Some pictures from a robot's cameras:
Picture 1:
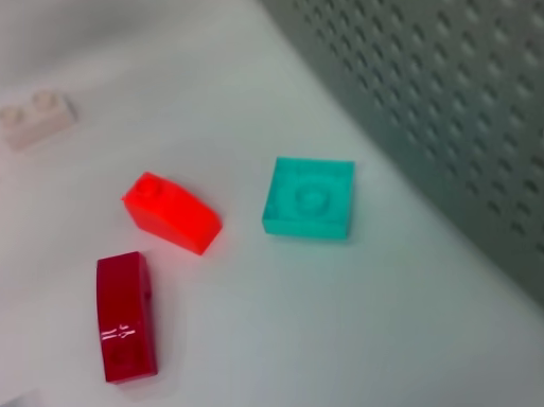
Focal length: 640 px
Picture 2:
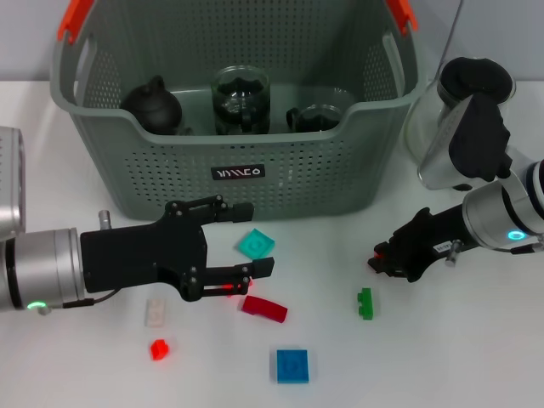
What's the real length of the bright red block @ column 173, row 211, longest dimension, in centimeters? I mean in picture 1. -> 3.5 cm
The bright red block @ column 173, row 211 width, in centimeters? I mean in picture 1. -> 2.1 cm
